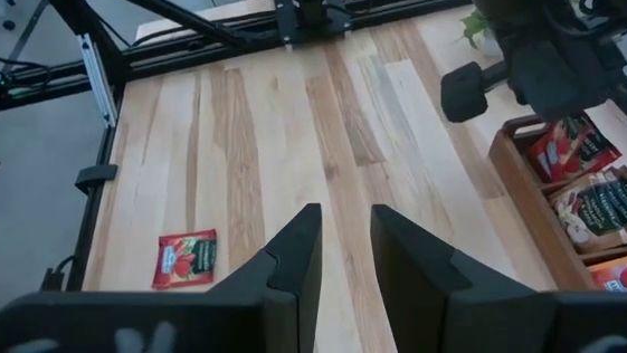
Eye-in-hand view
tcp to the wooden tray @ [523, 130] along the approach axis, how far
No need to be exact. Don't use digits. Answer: three hundred forty-eight millimetres
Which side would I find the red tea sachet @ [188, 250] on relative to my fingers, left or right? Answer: left
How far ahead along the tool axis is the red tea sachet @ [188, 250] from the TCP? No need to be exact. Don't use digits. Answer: two hundred seventy-five millimetres
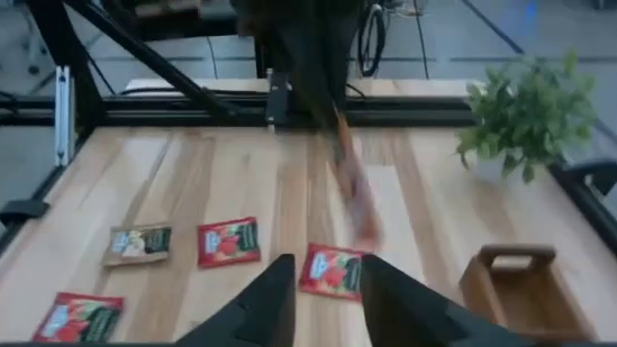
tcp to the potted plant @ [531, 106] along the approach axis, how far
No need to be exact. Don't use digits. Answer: three hundred forty millimetres
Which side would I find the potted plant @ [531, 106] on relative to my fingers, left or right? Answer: right
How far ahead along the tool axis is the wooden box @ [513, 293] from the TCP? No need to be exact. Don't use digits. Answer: two hundred twenty-six millimetres
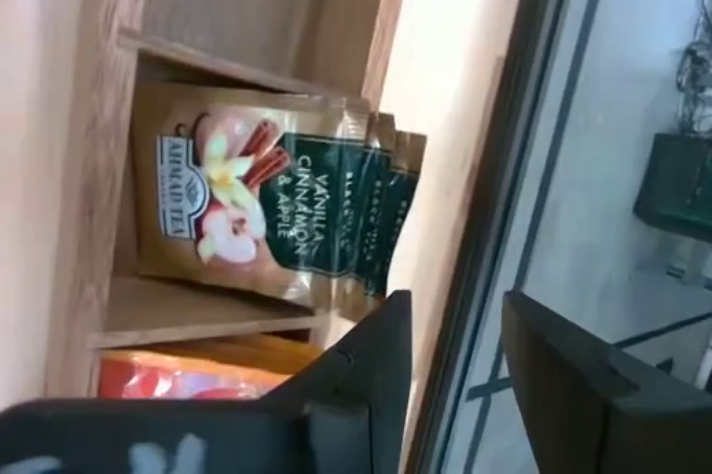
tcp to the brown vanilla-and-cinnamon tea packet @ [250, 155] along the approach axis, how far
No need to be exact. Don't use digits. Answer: thirty millimetres
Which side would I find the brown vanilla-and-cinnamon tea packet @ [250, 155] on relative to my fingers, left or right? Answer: left
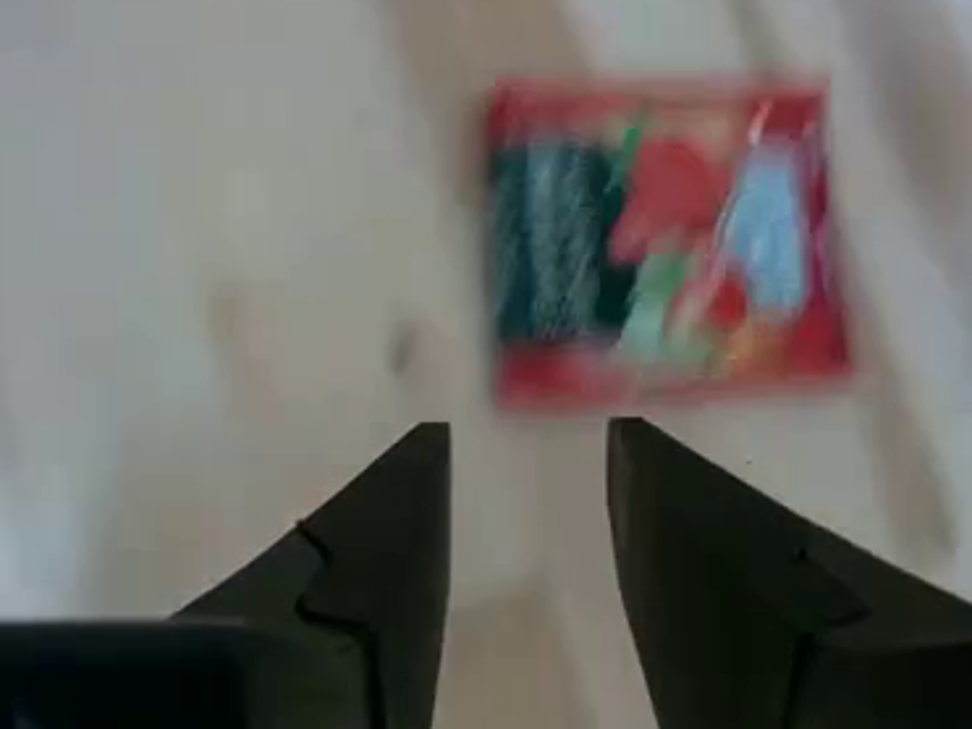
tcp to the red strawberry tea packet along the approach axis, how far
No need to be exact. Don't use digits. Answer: seventy-two millimetres
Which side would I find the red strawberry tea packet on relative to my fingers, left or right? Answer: right
